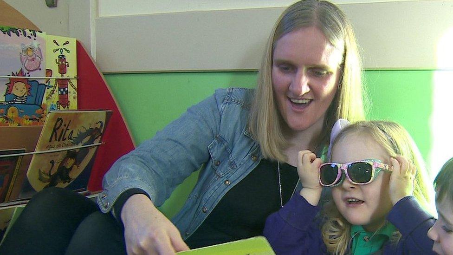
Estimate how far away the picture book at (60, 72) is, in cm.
121.8
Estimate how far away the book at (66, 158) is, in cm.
108.1
